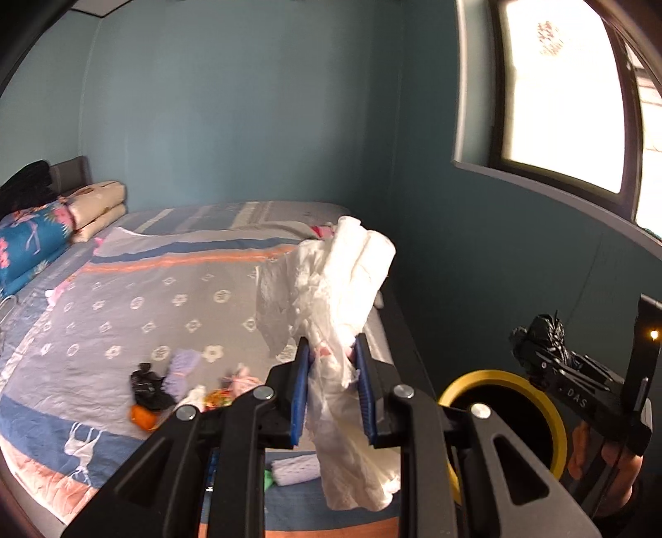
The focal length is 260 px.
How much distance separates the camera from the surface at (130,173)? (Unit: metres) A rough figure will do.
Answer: Estimated at 1.43 metres.
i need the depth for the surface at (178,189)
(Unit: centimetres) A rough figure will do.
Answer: Maybe 156 centimetres.
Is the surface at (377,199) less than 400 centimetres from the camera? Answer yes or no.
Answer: yes
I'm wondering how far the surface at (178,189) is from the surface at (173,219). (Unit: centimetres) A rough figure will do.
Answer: Looks like 40 centimetres.
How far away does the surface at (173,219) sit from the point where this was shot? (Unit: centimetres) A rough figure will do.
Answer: Maybe 135 centimetres.
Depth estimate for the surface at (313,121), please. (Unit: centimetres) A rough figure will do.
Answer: Approximately 142 centimetres.
